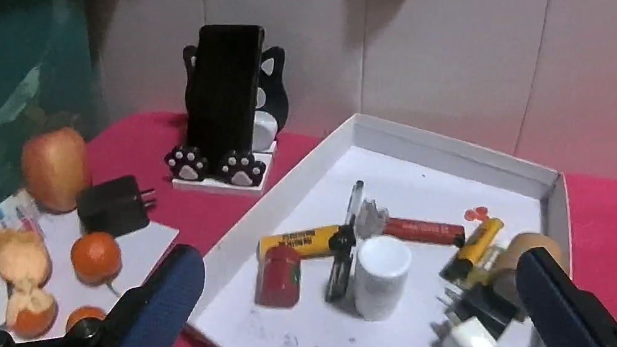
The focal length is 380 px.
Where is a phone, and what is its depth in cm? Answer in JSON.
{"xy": [224, 94], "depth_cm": 36.8}
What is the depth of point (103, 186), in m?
0.294
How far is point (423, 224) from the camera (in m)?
0.327
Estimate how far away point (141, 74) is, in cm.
46.0
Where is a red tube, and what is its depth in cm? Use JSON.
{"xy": [424, 232], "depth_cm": 32.3}
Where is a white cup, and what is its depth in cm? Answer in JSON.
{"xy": [381, 278], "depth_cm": 22.4}
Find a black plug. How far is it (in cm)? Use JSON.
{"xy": [114, 205], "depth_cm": 27.9}
